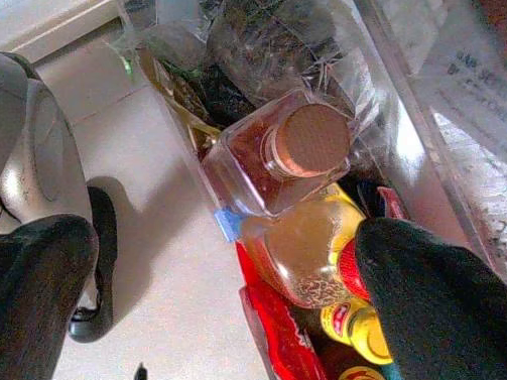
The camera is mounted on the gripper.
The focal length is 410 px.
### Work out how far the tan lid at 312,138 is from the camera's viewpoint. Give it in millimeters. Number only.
192

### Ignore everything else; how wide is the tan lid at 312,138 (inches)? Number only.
1.4

